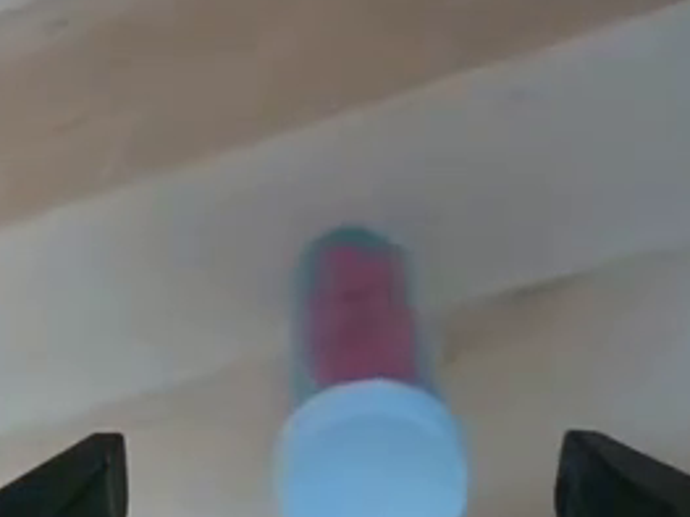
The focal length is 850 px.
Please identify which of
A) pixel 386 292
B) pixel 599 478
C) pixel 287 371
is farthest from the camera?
pixel 287 371

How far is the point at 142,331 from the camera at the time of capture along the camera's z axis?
185mm

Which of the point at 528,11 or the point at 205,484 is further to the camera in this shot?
the point at 205,484

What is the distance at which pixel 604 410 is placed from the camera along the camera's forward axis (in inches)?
7.91

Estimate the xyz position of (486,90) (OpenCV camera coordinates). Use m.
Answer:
(0.025, -0.031, 0.166)

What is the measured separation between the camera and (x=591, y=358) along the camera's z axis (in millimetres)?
194

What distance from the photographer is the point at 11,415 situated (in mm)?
193

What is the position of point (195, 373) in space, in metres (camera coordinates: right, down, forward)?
(-0.034, 0.026, 0.190)

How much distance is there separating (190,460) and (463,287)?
7.6cm

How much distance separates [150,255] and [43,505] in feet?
0.328

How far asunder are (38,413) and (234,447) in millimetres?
46

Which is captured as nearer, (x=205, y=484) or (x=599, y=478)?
(x=599, y=478)

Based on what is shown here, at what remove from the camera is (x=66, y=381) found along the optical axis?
0.189 meters

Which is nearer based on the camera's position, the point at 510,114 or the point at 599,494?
the point at 599,494

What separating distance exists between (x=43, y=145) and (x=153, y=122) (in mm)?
22

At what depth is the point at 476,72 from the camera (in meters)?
0.164

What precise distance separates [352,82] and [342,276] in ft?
0.119

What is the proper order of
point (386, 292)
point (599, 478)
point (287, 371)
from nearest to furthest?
1. point (599, 478)
2. point (386, 292)
3. point (287, 371)

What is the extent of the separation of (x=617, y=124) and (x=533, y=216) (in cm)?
2.3

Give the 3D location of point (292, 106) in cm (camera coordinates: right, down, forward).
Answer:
(-1.0, -2.8, 16.5)

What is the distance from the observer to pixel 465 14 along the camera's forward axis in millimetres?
160

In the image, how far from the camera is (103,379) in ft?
0.622

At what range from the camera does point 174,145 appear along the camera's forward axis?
0.546ft
